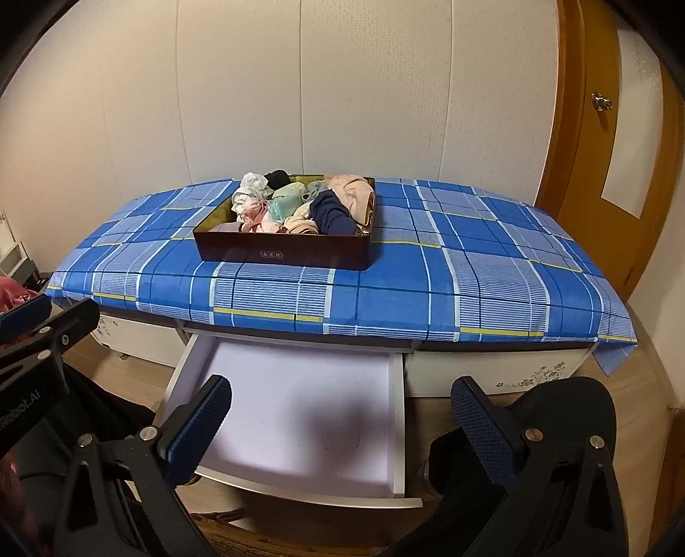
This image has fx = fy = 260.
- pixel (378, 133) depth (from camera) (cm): 62
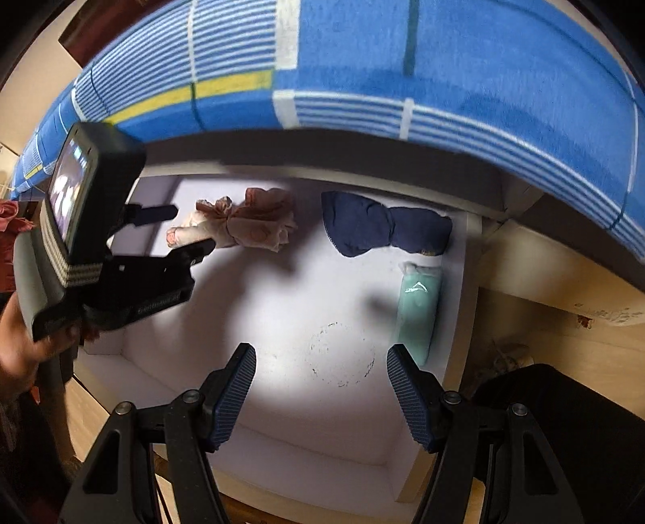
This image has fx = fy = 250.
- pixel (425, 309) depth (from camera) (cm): 22
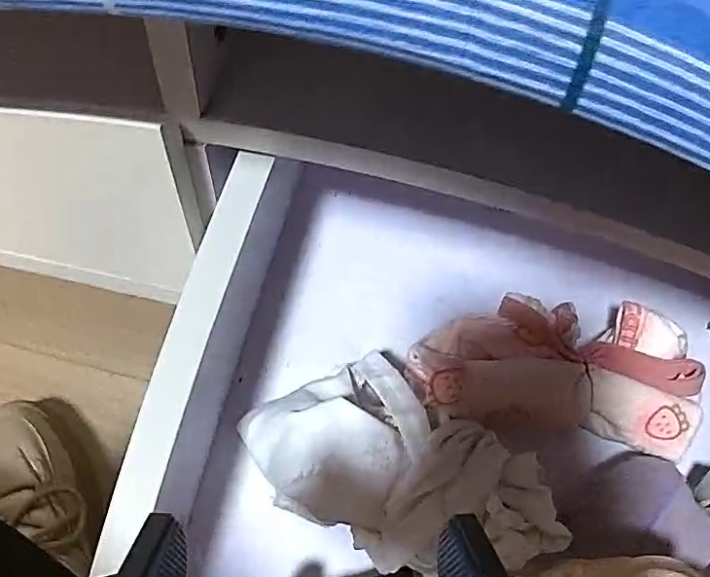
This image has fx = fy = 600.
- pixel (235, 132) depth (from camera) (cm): 24
